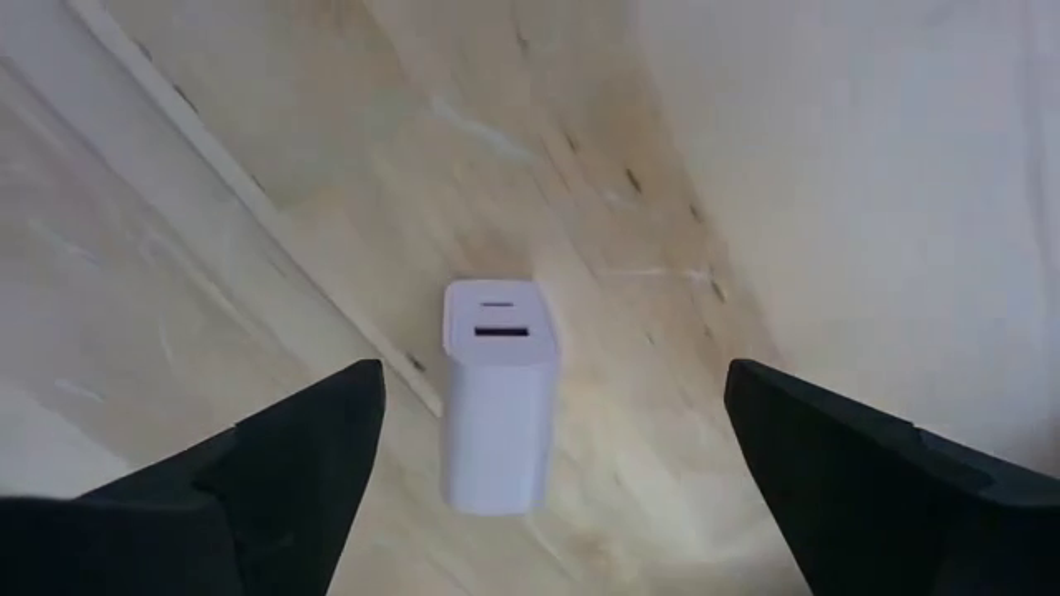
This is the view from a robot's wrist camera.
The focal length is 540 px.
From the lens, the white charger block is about 0.121 m away.
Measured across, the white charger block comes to 0.025 m.
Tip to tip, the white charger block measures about 0.062 m.
